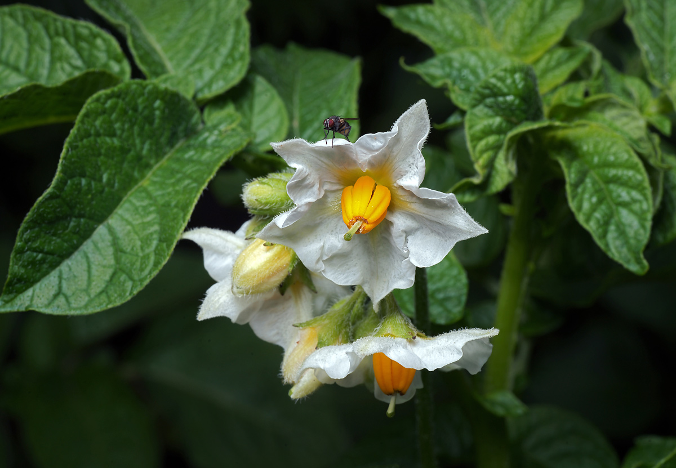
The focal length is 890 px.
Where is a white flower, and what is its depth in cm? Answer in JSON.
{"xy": [368, 208], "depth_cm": 11.3}
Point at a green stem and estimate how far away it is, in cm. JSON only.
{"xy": [512, 285], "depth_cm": 15.7}
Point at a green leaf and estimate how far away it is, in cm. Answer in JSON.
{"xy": [605, 190], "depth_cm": 13.4}
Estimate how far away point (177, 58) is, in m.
0.154
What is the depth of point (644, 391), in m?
0.211
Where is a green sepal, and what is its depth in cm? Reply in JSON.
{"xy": [338, 320], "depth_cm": 12.5}
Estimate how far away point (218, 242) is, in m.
0.129
